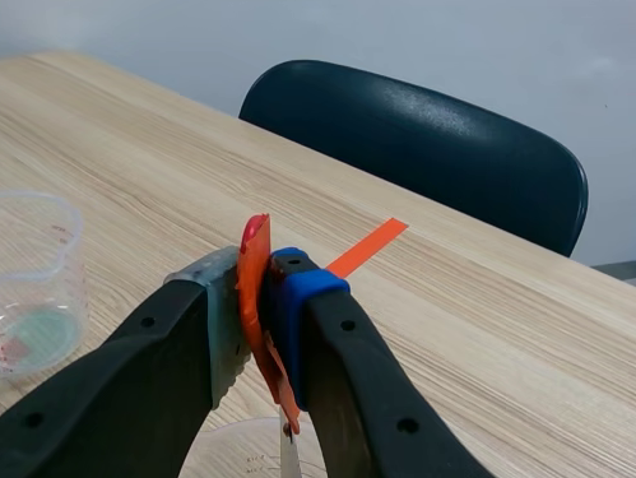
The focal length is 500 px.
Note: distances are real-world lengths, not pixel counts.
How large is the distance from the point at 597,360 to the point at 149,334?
380 mm

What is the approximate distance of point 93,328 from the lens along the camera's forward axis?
342mm

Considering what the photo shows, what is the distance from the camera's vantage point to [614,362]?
370 millimetres

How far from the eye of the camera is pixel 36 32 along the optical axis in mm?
781

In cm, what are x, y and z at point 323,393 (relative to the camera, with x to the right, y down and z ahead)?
(0.1, 2.8, 8.9)

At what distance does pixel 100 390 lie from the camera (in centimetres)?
6.7

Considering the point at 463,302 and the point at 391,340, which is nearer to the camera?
the point at 391,340

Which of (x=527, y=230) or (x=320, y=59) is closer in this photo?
(x=527, y=230)

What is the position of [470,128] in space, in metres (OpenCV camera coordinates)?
(0.171, -0.124, 0.565)

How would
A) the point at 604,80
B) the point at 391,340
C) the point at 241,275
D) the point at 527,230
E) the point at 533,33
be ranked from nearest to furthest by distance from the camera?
the point at 241,275 < the point at 391,340 < the point at 527,230 < the point at 533,33 < the point at 604,80

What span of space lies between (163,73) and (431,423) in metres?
0.913

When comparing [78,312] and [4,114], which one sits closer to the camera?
[78,312]

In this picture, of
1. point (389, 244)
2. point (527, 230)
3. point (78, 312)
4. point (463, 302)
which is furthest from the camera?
point (527, 230)

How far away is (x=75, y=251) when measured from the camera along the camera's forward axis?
11.22 inches

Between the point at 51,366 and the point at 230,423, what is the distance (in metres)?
0.119

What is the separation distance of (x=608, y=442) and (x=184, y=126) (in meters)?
0.541

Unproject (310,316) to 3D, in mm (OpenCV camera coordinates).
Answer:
(-1, 15, 94)

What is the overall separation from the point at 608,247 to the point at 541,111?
2.092ft

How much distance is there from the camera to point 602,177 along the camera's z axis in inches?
53.35

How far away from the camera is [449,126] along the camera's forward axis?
577 millimetres

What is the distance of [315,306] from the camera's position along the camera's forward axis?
0.094 meters

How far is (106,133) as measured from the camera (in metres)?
0.590

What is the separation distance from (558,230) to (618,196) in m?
1.125
